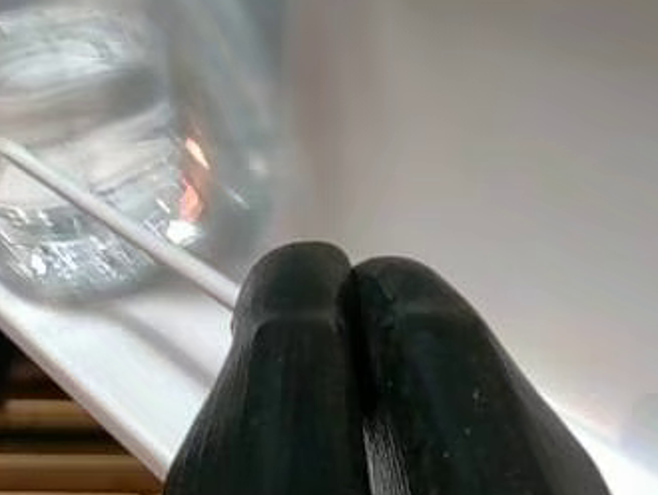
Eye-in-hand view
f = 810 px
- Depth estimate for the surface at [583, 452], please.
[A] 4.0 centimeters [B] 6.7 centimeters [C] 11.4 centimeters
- [B] 6.7 centimeters
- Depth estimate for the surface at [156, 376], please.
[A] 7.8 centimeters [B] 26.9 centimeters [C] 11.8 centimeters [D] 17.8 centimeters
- [D] 17.8 centimeters
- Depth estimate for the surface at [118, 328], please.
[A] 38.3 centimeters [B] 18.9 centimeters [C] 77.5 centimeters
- [B] 18.9 centimeters
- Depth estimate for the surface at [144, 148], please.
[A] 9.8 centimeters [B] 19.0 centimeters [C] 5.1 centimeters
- [B] 19.0 centimeters
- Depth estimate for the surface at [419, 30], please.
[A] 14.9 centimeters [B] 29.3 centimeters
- [A] 14.9 centimeters
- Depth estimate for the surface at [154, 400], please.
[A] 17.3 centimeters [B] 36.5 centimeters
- [A] 17.3 centimeters
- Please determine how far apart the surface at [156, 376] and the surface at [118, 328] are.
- 1.9 centimeters
